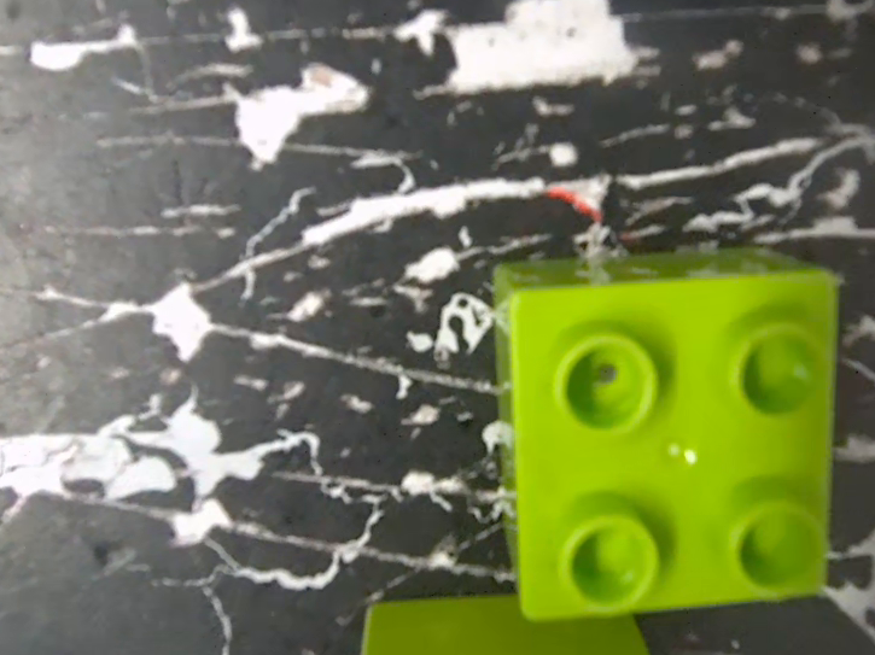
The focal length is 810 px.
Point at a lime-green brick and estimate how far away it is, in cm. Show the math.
Position in the image: (669, 360)
Endpoints: (511, 443), (831, 422)
Span in pixels = sqrt((831 - 511)**2 + (443 - 422)**2) = 321 px
True span ~ 3.1 cm
Distance = focal length * true span / span in pixels = 810 * 3.1 / 321 = 7.8 cm
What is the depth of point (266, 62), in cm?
8.8
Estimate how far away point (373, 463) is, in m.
0.097
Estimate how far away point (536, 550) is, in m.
0.079
